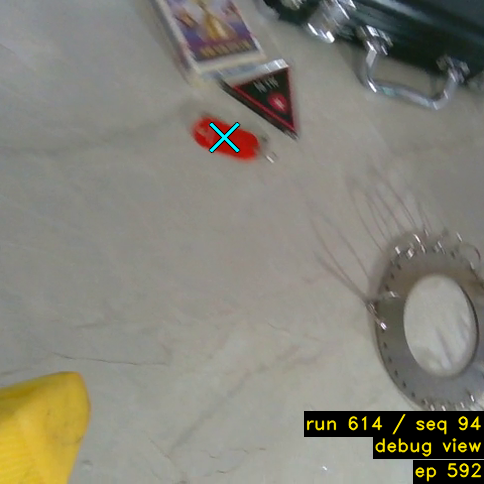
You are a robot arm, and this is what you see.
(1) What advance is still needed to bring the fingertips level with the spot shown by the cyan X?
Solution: Approx. 21.8 cm.
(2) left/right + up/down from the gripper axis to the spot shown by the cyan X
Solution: Left 4.2 cm, up 1.6 cm.
